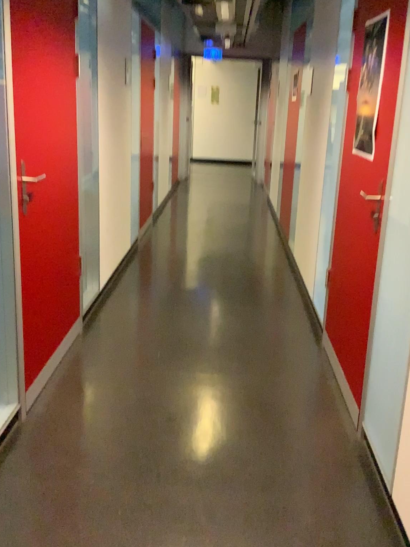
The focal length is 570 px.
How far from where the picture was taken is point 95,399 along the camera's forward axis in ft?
9.27

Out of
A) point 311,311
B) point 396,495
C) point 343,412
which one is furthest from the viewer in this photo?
point 311,311

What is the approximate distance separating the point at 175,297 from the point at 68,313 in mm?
1164

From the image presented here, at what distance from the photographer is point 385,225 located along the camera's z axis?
2293 millimetres

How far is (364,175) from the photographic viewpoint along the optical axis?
277cm

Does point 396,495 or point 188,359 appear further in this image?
point 188,359

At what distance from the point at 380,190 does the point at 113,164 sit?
220cm

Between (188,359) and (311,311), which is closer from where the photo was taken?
(188,359)

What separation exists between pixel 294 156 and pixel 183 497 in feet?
10.7

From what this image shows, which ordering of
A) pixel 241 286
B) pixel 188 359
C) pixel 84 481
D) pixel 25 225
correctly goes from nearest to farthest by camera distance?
pixel 84 481
pixel 25 225
pixel 188 359
pixel 241 286

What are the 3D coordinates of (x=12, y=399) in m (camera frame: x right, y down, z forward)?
(-0.82, 0.53, 2.48)

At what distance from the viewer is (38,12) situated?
238cm

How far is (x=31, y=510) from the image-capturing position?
206cm

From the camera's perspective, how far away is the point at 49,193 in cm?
274

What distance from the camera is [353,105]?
9.56 ft

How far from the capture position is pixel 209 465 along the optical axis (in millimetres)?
2346

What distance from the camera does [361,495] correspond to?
221cm

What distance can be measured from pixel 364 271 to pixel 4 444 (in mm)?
1770

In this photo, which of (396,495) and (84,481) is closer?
(396,495)

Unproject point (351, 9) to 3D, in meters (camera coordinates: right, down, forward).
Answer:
(0.79, -1.42, 2.97)

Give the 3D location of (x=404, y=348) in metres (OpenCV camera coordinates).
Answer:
(0.68, 0.25, 1.93)

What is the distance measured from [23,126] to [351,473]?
6.33 ft

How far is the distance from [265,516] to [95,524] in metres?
0.60
